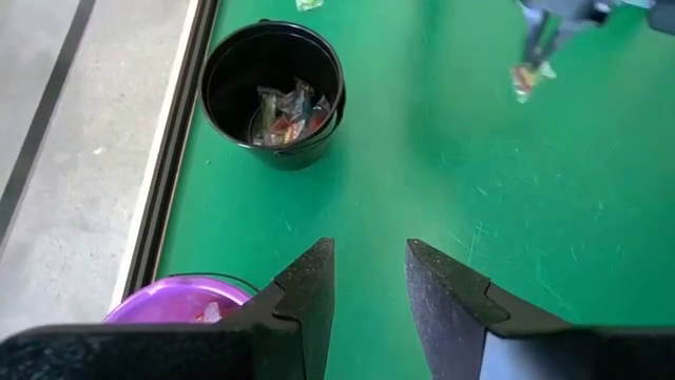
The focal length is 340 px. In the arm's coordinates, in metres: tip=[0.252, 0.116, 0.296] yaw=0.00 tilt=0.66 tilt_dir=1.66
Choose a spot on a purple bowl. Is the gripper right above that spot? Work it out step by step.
Purple bowl: at (172, 301)
Spot straight below the gripper: (368, 288)
Error right in the image: about -0.169 m
Error up in the image: about -0.015 m
Image right, in the arm's axes = (cos(yaw), sin(yaw)) = (cos(0.00), sin(0.00)) = (1.000, 0.000)
Image up, in the arm's axes = (-sin(yaw), cos(yaw)) = (0.000, 1.000)
Move = error right * image right + error up * image up = -0.169 * (1.000, 0.000) + (-0.015) * (0.000, 1.000) = (-0.169, -0.015) m
New position = tip + move = (0.252, 0.116) + (-0.169, -0.015) = (0.083, 0.101) m
Distance to move = sqrt((-0.169)^2 + (-0.015)^2) = 0.170 m
Lined up (within 0.02 m)? 0.170 >= 0.02, so no
